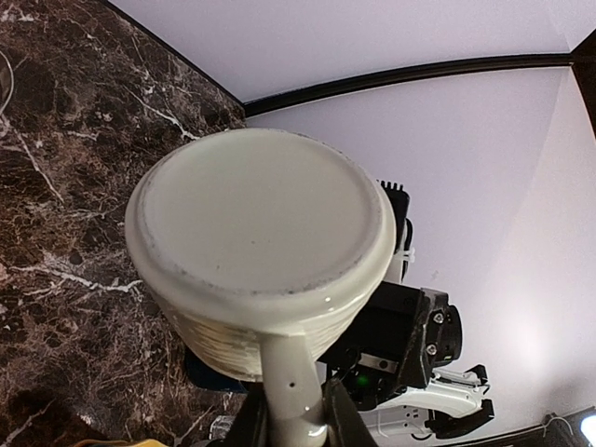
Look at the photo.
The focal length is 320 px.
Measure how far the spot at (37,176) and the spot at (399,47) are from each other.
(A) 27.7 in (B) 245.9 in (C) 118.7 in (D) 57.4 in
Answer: (A) 27.7 in
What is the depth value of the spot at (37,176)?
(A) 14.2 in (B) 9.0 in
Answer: (B) 9.0 in
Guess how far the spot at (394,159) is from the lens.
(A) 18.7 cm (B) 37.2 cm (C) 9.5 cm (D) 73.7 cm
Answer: (D) 73.7 cm
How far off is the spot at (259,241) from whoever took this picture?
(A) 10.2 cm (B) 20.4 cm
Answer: (A) 10.2 cm
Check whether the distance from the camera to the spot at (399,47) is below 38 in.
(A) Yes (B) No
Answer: (A) Yes
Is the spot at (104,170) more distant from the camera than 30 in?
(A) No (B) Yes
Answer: (A) No
